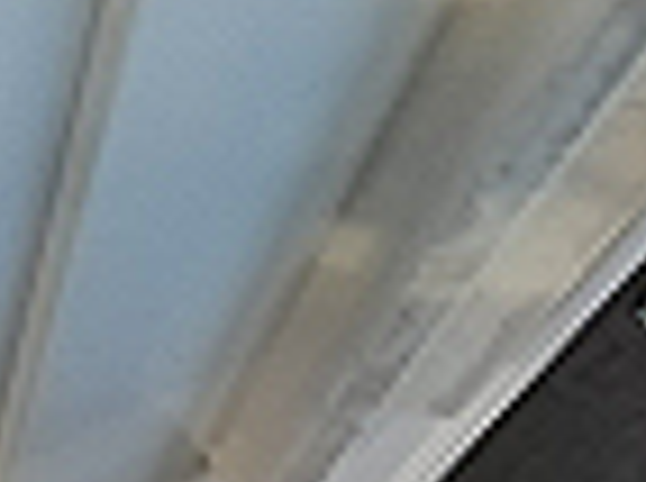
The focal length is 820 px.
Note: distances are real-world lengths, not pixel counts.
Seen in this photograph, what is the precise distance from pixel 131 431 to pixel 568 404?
162.2 centimetres

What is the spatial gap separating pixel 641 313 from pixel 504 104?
2.021 m

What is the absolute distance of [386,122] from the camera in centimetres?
15.5

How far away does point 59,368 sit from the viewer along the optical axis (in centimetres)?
14.3

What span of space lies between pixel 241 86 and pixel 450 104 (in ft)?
0.138

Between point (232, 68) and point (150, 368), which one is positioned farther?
point (150, 368)

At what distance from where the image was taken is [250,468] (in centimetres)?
20.5

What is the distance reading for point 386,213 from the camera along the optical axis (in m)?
0.160

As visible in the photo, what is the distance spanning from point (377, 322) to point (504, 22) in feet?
0.196

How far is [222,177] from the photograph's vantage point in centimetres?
13.4

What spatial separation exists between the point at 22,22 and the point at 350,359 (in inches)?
4.06

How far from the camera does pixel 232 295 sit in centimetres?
17.0

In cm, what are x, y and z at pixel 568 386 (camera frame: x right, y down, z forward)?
(48.1, 28.8, 173.8)

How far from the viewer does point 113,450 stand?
188mm

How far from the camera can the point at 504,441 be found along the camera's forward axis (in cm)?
156.6

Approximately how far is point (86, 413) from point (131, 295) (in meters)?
0.035

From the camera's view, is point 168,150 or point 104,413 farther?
point 104,413

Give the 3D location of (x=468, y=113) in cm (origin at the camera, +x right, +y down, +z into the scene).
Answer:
(2.4, -2.2, 14.2)

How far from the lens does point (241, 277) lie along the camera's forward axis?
16.6cm

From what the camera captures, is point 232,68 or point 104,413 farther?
point 104,413

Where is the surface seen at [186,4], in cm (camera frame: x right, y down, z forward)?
(-1.7, -3.0, 10.0)
